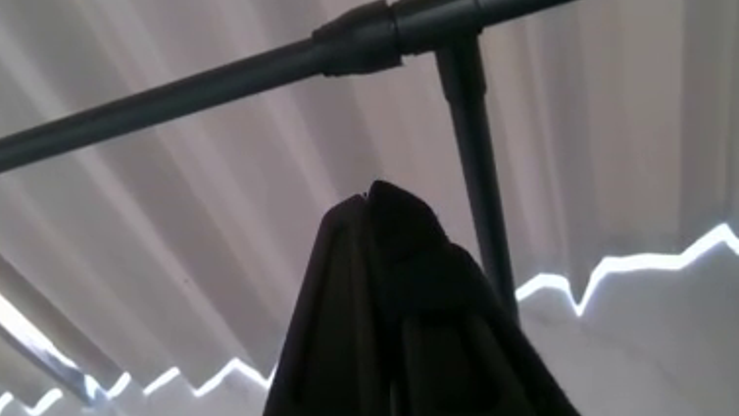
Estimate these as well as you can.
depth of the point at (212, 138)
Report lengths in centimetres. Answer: About 110.2 centimetres.
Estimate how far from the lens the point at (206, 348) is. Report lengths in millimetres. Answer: Its depth is about 1529 millimetres.
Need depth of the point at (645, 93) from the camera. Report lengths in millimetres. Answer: Approximately 1118 millimetres.
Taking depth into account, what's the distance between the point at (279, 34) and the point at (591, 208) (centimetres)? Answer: I'd say 72.0 centimetres.
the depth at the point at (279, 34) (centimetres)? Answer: 97.3 centimetres.
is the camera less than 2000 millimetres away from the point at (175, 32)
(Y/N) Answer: Y.
